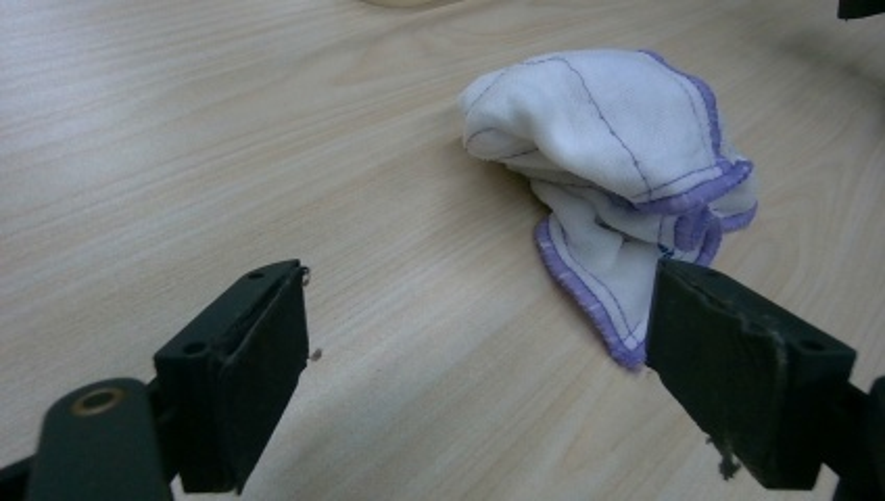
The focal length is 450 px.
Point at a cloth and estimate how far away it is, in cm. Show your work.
Location: (598, 120)
Opposite edges: (536, 237), (719, 113)
Span in the image = sqrt((719 - 536)^2 + (237 - 113)^2) = 221 px
Real span: about 7.7 cm
Distance = focal length * real span / span in the image = 450 * 7.7 / 221 = 15.7 cm
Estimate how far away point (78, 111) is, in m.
0.165
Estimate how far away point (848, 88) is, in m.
0.322
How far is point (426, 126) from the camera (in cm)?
20.1
